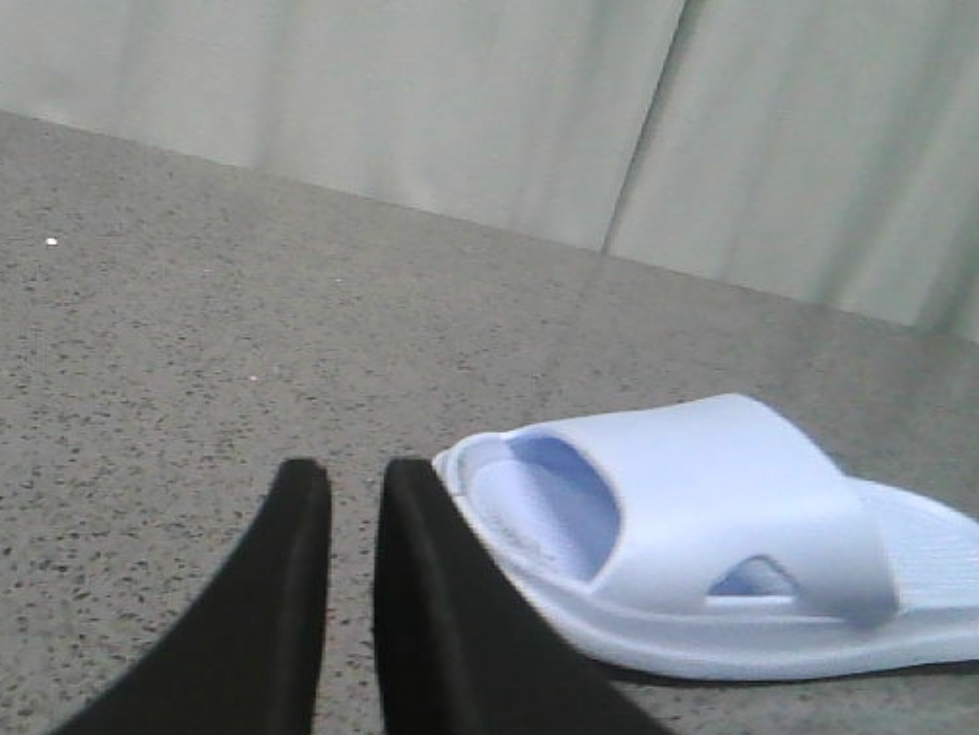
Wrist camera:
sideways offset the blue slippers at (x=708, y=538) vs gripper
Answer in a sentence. The left/right gap between the gripper fingers and the blue slippers at (x=708, y=538) measures 10.3 centimeters right.
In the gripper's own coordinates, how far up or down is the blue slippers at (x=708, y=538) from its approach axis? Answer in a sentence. The gripper's vertical error to the blue slippers at (x=708, y=538), expressed in its own frame, is 10.2 centimeters down.
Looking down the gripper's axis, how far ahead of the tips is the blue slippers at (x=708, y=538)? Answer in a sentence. The forward distance from the fingertips along the approach axis to the blue slippers at (x=708, y=538) is 13.4 centimeters.
